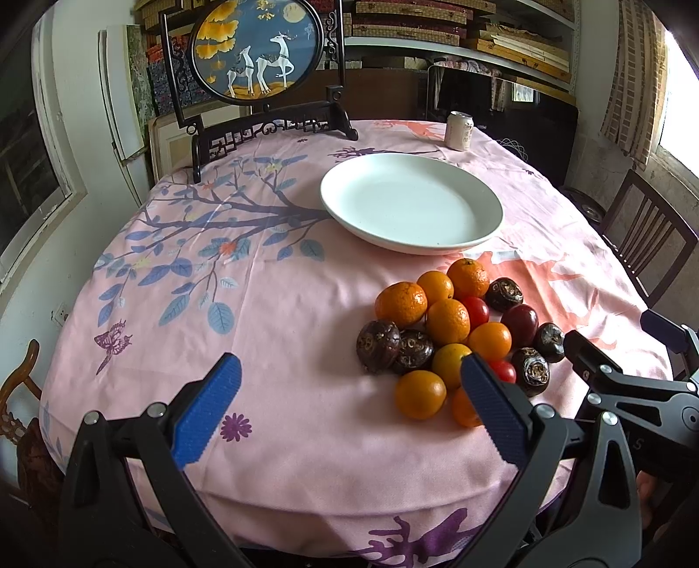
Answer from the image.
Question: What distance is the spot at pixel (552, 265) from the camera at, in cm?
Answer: 27.3 centimetres

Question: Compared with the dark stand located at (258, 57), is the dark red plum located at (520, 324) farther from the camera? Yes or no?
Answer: No

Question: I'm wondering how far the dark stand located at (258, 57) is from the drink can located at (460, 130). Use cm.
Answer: 48.1 centimetres

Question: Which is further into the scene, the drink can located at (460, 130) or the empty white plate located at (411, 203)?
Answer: The drink can

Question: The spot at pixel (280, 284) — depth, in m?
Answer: 0.273 metres

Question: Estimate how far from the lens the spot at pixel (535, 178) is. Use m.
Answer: 0.453 metres

